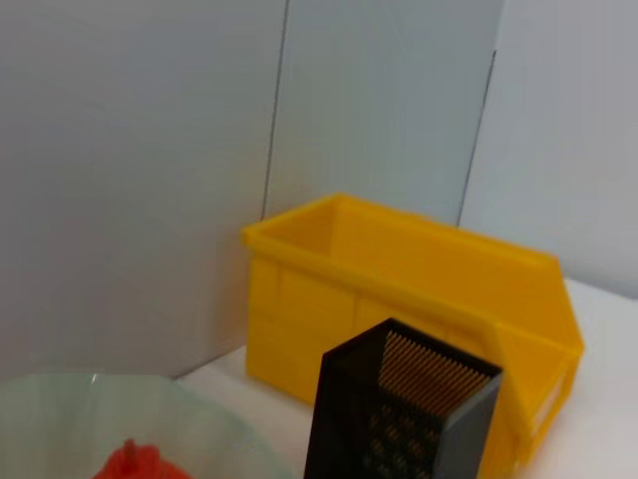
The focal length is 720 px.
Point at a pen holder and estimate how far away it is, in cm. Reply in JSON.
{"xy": [401, 412], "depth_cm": 35.3}
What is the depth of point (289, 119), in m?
0.557
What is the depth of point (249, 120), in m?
0.520
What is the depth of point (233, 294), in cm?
57.0
